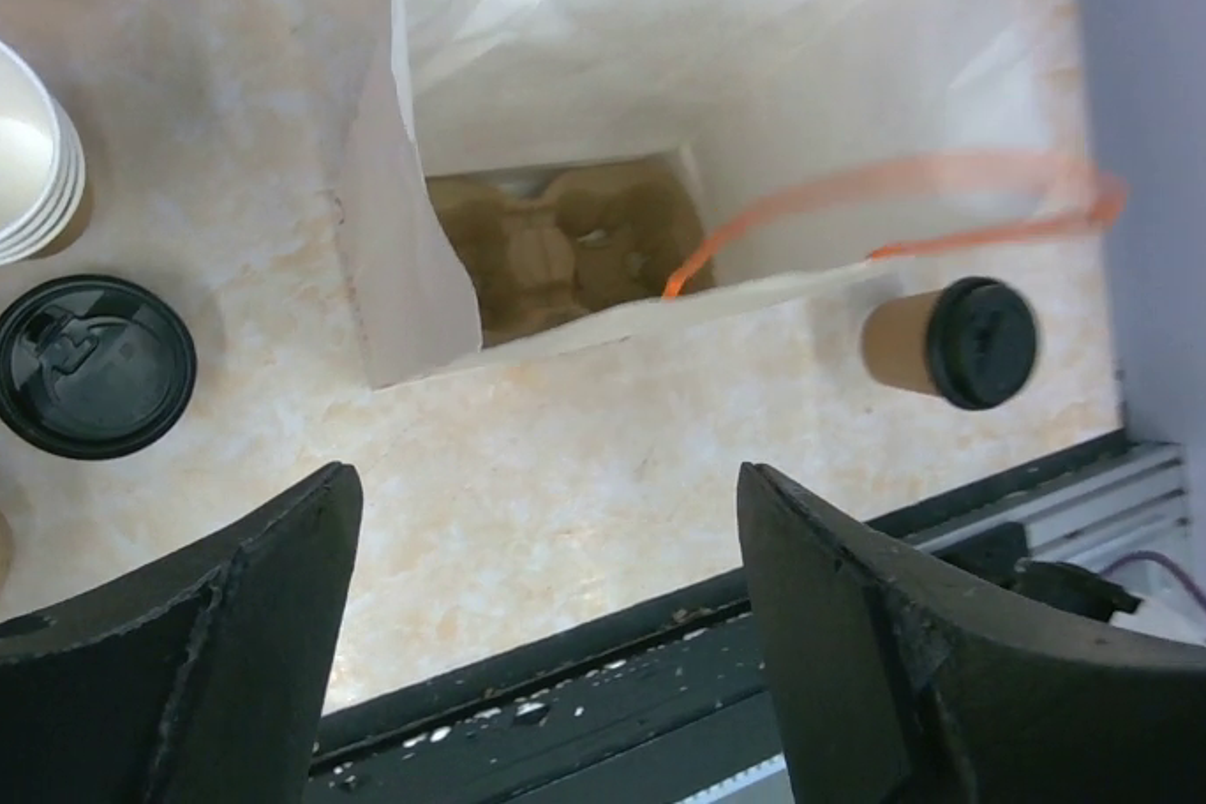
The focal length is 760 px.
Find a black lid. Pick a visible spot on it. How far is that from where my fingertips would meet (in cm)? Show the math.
Where the fingertips would meet: at (546, 480), depth ≈ 14.9 cm
Black lid: at (90, 353), depth ≈ 38.5 cm
Ahead = object depth - fingertip depth = 38.5 - 14.9 = 23.6 cm
Right of the fingertips ≈ -23.2 cm
Down from the fingertips ≈ -3.3 cm
Straight-line distance = √(ahead² + right² + down²) = √(23.6² + (-23.2)² + (-3.3)²) = 33.3 cm
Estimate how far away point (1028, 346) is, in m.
0.509
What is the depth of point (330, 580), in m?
0.129
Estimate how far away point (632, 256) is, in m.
0.502
